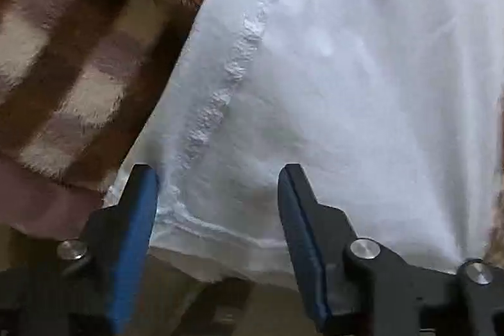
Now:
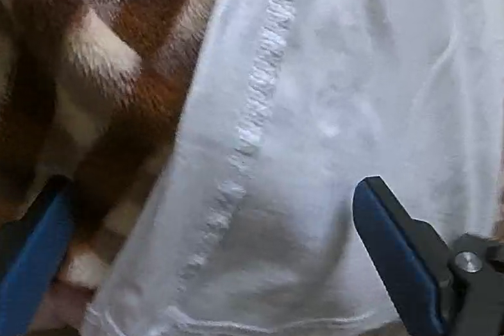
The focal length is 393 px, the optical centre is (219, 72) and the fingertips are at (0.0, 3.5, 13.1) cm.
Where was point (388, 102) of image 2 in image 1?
[382, 47]
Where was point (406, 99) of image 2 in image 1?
[401, 51]
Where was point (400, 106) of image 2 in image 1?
[395, 54]
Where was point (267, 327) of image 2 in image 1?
[255, 238]
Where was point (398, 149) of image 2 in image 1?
[391, 92]
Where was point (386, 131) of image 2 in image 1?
[380, 72]
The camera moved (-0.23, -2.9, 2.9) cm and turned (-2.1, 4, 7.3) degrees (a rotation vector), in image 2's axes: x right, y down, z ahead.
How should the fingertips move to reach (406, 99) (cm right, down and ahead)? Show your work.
In image 1: (401, 51)
Lens distortion: too large to triangulate
Depth by eye ≈ 14.8 cm
Right of the camera ≈ 7.6 cm
Down from the camera ≈ 1.1 cm
From the fingertips = (right, down, depth) - fingertips = (7.6, 1.1, 14.8) - (0.0, 3.5, 13.1) = (7.6, -2.4, 1.7) cm
Between the fingers? no
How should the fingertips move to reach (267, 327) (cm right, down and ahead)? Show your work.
In image 1: (255, 238)
Lens distortion: too large to triangulate
Depth by eye ≈ 11.4 cm
Right of the camera ≈ 1.6 cm
Down from the camera ≈ 8.8 cm
From the fingertips = (right, down, depth) - fingertips = (1.6, 8.8, 11.4) - (0.0, 3.5, 13.1) = (1.6, 5.3, -1.7) cm
Between the fingers? no
